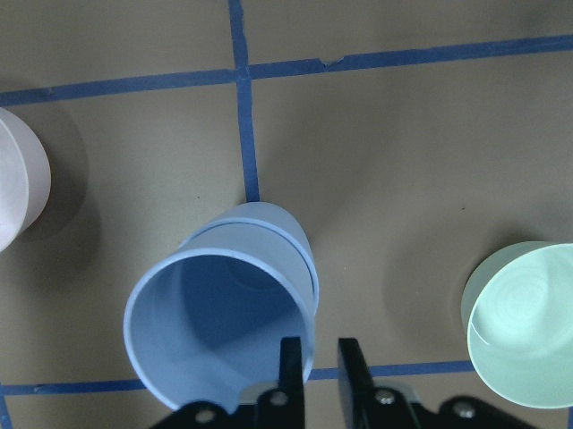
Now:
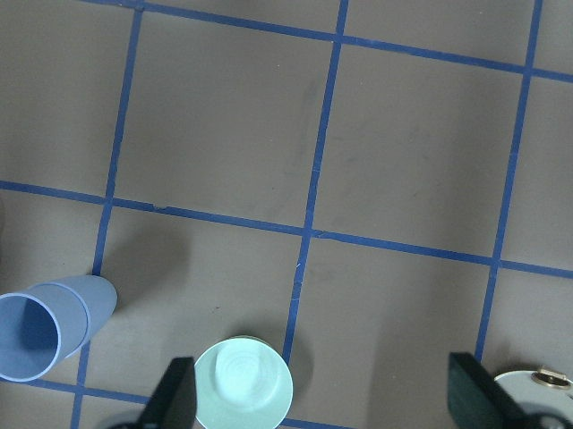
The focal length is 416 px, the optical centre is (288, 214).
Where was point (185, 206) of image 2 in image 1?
[376, 46]
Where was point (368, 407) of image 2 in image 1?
out of view
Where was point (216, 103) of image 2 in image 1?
out of view
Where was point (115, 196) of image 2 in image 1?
[251, 62]
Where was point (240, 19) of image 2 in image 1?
out of view
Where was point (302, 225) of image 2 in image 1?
out of view
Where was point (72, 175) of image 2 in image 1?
[171, 44]
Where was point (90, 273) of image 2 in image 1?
[245, 200]
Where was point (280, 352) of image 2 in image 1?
out of view
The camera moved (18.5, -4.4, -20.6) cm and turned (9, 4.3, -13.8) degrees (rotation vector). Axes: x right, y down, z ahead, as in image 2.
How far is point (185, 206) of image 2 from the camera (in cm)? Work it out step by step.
Match in image 1: (376, 46)
Lens distortion: small
Without the rotation = (376, 46) rotated by (-9, -4.3, 13.8) degrees = (368, 140)
Disparity in x = 368 - 185 = 183 px
Pixels from centre = 368 - 288 = 80 px
Depth = (focal length * move right - pixels from centre * move ahead) / disparity = (416 * 18.5 - 80 * (-20.6)) / 183 = (7696 - (-1648)) / 183 = 9344 / 183 = 51.1 cm
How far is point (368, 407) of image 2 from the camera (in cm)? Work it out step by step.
Match in image 1: out of view, so can't triangulate
Estimated depth ~ 52.2 cm
